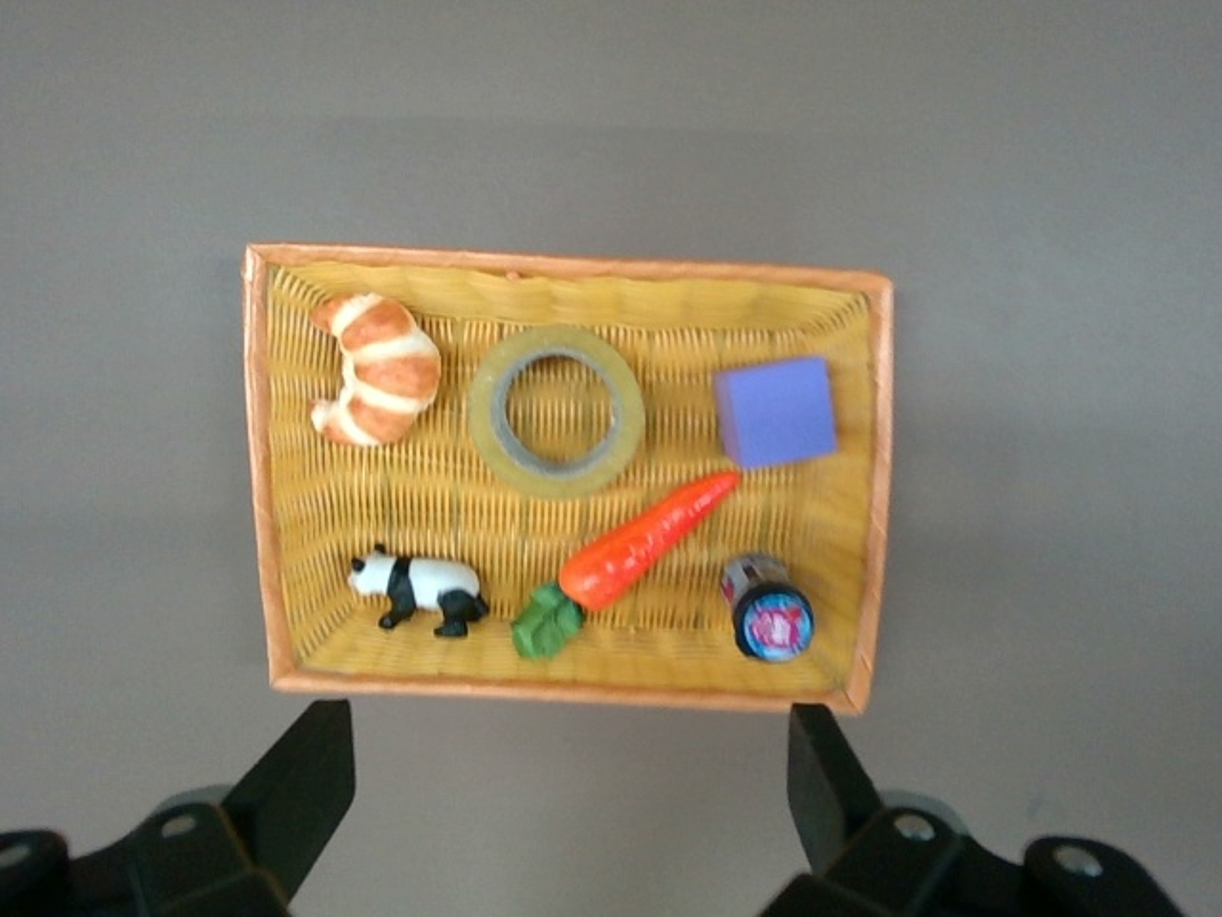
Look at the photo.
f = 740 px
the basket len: 39.9 cm
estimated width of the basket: 28.1 cm
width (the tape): 11.1 cm
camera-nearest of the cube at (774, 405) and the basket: The cube
